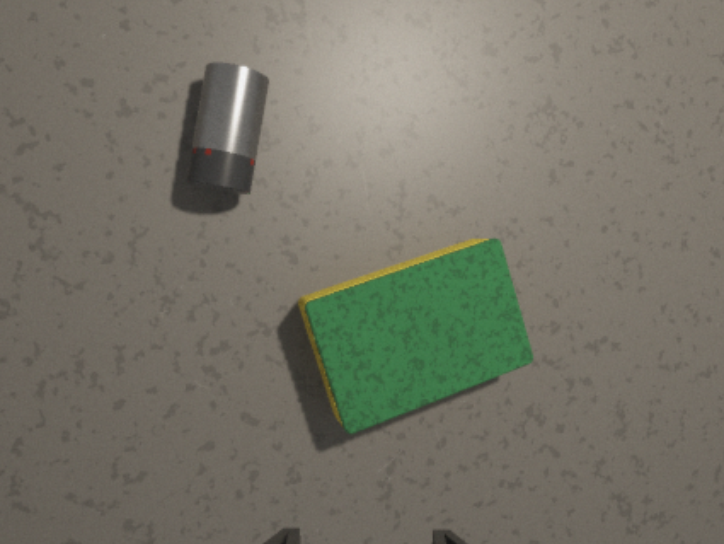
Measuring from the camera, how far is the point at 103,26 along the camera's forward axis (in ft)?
1.096

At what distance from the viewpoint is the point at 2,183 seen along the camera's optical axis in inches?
12.87

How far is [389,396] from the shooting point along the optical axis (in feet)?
1.124

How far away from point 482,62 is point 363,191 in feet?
0.353

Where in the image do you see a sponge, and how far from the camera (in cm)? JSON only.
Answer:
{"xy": [416, 331], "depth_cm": 34.4}

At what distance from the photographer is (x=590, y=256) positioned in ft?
1.326

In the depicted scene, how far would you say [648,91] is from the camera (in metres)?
0.408

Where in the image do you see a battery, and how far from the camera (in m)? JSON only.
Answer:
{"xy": [227, 128], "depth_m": 0.318}

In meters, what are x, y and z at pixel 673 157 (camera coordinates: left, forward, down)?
(-0.204, 0.414, -0.075)

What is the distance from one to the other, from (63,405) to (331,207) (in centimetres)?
17.7

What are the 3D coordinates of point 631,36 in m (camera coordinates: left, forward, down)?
(-0.172, 0.403, -0.150)

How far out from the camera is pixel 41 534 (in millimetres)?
339

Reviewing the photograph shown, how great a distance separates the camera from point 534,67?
1.277 ft

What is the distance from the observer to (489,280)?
13.88 inches
